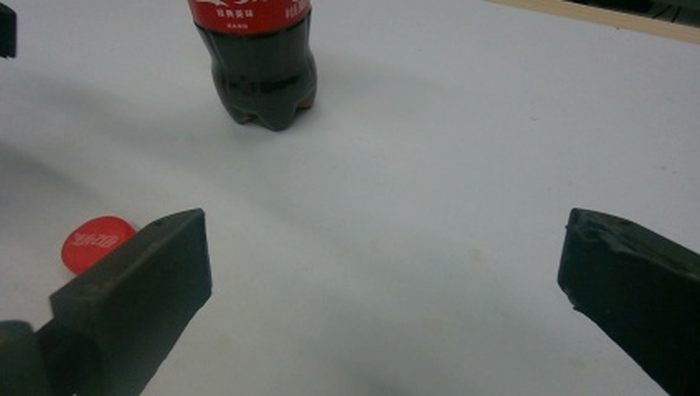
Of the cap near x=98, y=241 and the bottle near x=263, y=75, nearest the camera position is the cap.
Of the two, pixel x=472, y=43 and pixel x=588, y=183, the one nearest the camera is pixel x=588, y=183.
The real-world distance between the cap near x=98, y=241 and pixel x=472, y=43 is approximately 289 millimeters.
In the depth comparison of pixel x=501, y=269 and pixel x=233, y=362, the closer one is pixel x=233, y=362.
